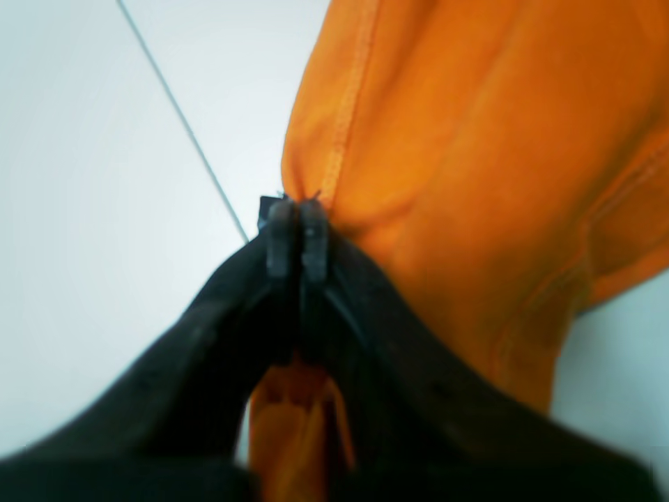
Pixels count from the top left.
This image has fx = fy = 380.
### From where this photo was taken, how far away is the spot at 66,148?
Approx. 12.7cm.

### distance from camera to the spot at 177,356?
Approx. 6.3cm.

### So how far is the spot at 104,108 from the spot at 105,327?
Approx. 7.6cm.

